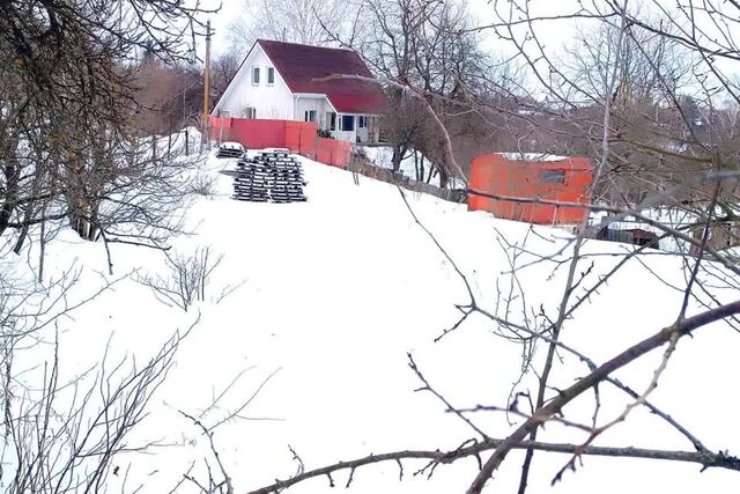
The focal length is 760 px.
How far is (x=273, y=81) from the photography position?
36.9 m

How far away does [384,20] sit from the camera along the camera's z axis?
2.58 meters

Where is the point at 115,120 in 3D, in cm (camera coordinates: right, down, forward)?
(-208, -103, 623)

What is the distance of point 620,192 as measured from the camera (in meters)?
2.61

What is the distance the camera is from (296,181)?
20.3 m

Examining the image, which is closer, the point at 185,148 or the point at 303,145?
the point at 185,148

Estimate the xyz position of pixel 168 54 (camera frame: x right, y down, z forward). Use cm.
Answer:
(-170, -161, 641)

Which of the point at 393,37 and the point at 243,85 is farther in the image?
the point at 243,85

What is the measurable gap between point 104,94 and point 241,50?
42.9 metres

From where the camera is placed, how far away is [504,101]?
10.5 feet

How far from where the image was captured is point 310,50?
1478 inches

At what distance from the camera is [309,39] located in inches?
1671

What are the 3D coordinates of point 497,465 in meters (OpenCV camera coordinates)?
(0.14, 0.25, 0.86)

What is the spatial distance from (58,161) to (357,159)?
23135 millimetres

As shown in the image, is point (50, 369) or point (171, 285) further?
point (171, 285)

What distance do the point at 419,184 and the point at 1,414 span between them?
18390mm

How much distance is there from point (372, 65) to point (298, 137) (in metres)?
30.9

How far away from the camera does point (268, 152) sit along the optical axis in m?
20.4

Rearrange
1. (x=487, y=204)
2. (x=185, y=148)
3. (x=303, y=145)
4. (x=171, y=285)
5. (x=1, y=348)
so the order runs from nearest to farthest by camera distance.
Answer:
(x=1, y=348), (x=171, y=285), (x=185, y=148), (x=487, y=204), (x=303, y=145)

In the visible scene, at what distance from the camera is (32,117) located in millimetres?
6211

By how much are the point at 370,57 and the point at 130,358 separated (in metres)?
6.41

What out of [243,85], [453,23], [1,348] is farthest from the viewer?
[243,85]

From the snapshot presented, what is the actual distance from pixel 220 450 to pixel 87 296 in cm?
477
